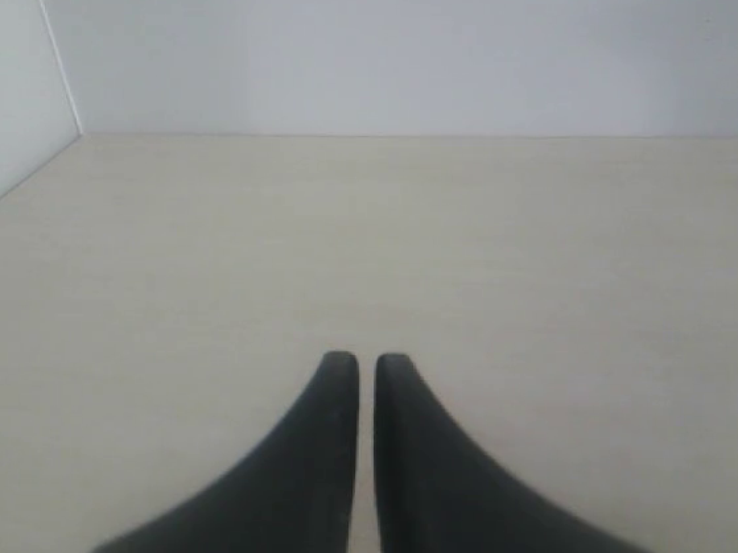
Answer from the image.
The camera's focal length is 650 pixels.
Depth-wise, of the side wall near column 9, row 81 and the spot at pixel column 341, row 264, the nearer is the spot at pixel column 341, row 264.
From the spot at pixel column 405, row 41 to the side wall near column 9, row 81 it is thirty-eight centimetres.
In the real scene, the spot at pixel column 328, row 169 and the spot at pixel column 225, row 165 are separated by eleven centimetres, point to point.
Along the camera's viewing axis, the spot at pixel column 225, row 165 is sixty-six centimetres out.
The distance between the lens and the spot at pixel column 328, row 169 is sixty-four centimetres.
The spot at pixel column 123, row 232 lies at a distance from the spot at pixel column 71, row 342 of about fourteen centimetres.
